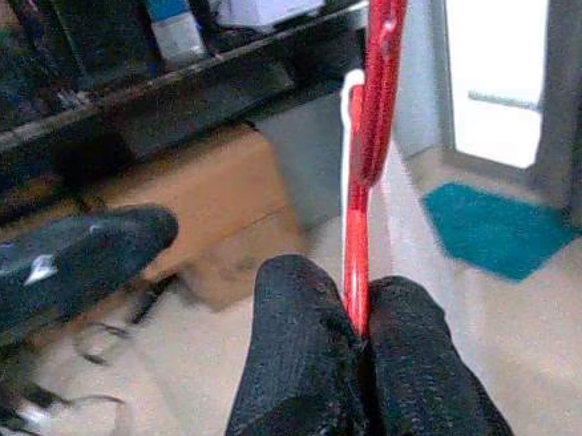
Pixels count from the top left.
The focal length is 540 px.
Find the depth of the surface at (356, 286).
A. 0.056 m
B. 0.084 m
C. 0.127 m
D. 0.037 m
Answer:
B
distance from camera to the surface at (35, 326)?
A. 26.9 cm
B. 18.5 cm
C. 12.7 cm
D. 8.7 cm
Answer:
B
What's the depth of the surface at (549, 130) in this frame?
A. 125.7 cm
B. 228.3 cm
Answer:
A
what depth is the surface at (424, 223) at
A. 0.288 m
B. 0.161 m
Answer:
B
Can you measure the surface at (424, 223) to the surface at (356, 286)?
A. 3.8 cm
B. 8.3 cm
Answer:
B
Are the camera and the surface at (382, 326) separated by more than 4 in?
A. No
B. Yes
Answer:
A
